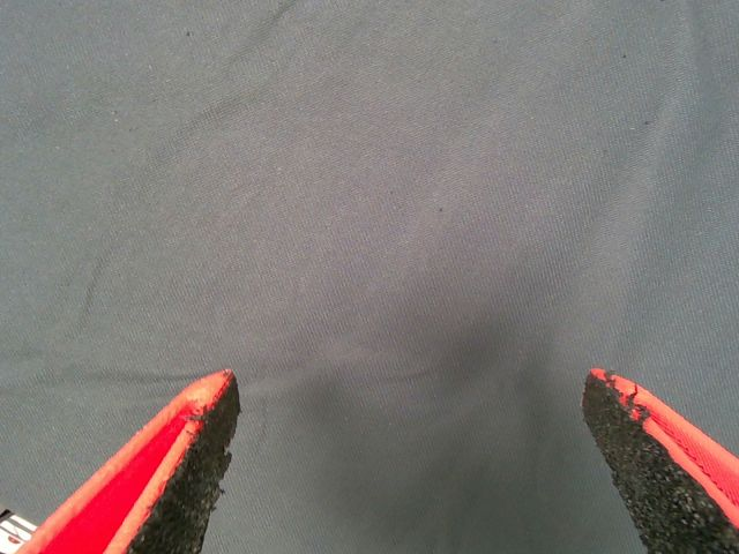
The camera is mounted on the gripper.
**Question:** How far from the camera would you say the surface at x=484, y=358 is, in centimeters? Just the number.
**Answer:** 15.9

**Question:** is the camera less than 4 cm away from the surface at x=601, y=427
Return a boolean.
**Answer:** false

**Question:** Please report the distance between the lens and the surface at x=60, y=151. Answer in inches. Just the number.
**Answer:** 6.0

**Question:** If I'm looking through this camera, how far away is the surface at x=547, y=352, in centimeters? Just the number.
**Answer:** 15.9

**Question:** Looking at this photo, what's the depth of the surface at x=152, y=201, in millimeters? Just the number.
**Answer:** 155

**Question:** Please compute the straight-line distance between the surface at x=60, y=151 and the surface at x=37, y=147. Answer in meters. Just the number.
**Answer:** 0.008

